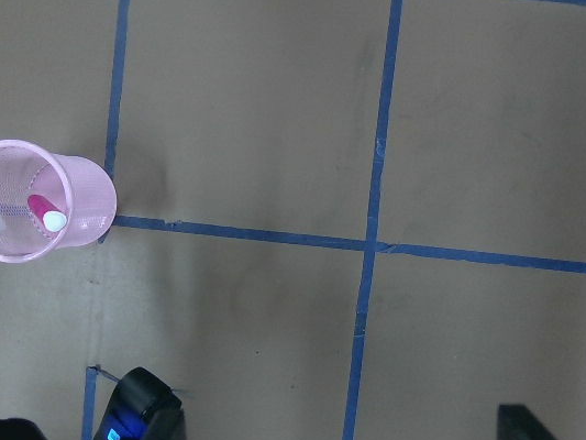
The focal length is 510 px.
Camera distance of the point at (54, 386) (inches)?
19.0 in
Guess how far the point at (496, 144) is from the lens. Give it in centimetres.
46.4 cm
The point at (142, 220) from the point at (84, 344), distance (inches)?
5.1 in
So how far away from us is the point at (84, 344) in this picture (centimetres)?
48.1 cm
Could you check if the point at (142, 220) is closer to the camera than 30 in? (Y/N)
Y
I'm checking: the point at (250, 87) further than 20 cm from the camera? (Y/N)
Y
